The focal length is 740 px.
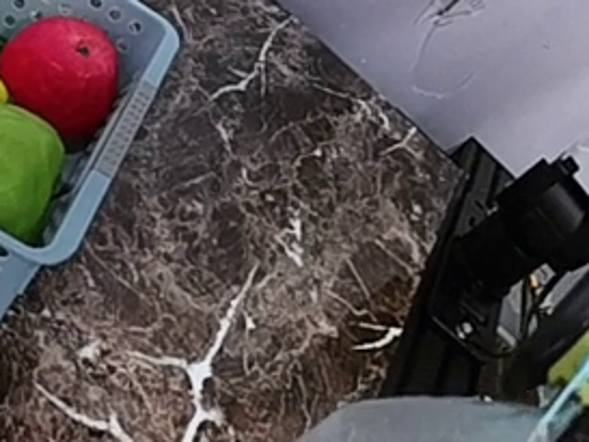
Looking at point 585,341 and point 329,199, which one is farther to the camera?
point 329,199

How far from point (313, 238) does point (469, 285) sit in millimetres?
152

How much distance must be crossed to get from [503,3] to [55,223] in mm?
538

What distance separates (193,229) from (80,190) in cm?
15.3

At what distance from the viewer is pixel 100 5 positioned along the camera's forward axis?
1.440ft

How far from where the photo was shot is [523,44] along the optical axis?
2.400 feet

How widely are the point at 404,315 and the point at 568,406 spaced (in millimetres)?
466

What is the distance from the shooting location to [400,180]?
2.193 ft

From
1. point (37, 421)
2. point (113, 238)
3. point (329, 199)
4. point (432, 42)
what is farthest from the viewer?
point (432, 42)

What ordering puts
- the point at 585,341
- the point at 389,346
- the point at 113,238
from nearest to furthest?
the point at 585,341
the point at 113,238
the point at 389,346

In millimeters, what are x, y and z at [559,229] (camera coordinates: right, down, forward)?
(205, 6, 547)

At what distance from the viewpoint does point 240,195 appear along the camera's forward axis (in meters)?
0.528

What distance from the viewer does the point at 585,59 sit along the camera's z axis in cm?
71.4

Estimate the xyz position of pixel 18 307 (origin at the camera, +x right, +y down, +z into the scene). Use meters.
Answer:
(-0.146, 0.044, 0.372)

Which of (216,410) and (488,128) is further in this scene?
(488,128)

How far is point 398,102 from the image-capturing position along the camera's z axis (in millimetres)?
818

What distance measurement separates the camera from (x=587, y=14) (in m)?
0.690

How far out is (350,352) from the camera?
0.502 metres

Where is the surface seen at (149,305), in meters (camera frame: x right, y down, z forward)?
(-0.085, 0.048, 0.426)

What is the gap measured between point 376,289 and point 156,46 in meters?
0.245

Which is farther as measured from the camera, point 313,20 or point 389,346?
point 313,20

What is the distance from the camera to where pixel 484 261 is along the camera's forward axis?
0.608 metres
